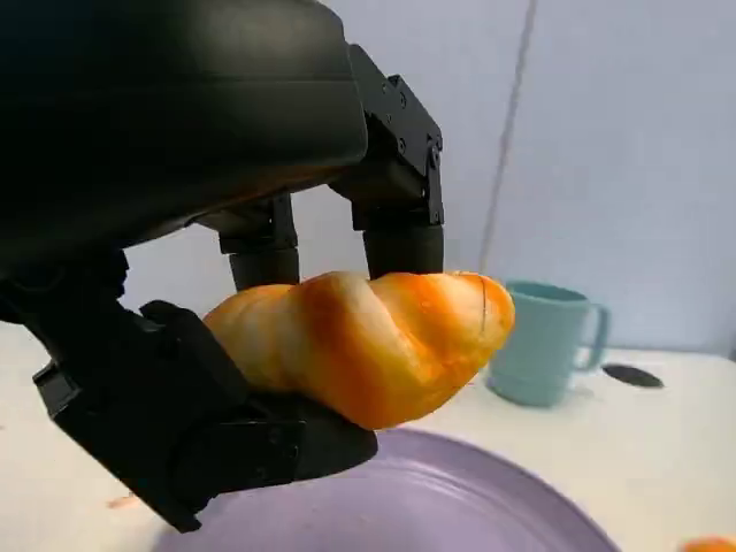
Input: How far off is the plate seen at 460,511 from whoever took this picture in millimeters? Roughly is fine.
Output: Maybe 237 mm.
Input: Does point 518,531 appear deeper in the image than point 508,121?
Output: no
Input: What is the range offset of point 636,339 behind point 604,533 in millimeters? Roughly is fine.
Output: by 349 mm
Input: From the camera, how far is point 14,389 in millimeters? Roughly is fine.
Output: It's about 311 mm away.
